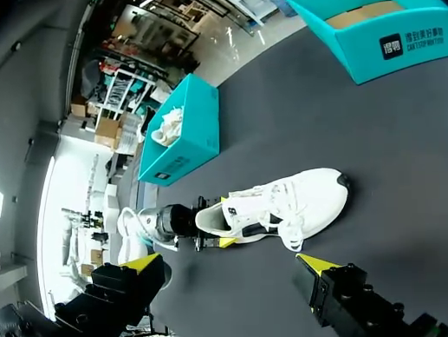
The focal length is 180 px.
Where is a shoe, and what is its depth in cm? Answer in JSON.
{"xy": [293, 207], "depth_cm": 26.9}
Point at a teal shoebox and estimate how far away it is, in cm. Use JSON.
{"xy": [164, 165], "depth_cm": 59.2}
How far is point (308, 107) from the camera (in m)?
0.348
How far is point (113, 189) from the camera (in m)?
2.045
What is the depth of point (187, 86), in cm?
51.8
